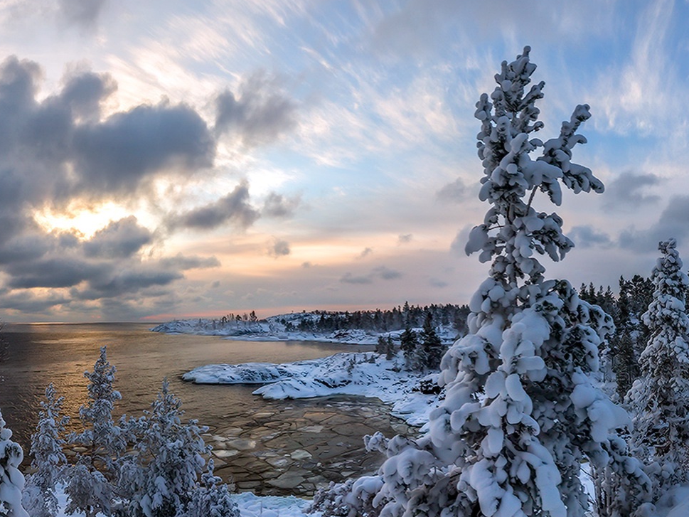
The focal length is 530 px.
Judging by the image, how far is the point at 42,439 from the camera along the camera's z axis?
78.3 ft

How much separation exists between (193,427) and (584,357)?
1852cm

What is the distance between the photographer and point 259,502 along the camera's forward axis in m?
26.3

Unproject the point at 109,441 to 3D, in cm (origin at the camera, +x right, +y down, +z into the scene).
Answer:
(-1090, 854, 2354)

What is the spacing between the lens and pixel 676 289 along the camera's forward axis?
656 inches

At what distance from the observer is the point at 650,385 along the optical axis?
17.0 metres

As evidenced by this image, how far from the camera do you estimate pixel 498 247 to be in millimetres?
7569

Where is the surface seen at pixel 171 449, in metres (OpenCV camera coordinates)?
(-7.06, 7.82, 20.75)

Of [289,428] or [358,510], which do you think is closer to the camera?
[358,510]

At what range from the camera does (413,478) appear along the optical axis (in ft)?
22.6

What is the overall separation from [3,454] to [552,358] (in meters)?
7.67

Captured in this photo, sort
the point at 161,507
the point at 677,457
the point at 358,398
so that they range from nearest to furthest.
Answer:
the point at 677,457
the point at 161,507
the point at 358,398

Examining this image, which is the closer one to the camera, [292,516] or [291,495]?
[292,516]

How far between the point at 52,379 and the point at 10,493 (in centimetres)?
7894

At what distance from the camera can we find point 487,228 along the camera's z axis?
7.59 m

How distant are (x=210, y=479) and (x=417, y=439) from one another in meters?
15.1

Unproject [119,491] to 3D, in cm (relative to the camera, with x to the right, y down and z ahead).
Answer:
(-992, 1026, 2213)

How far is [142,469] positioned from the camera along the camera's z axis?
68.3 ft

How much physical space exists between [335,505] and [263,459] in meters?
28.2

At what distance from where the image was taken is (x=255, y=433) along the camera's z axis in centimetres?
4485

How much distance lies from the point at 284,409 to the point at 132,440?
117ft

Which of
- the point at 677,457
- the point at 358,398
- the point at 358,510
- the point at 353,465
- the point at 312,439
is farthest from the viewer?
the point at 358,398

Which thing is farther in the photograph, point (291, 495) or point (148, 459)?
point (291, 495)
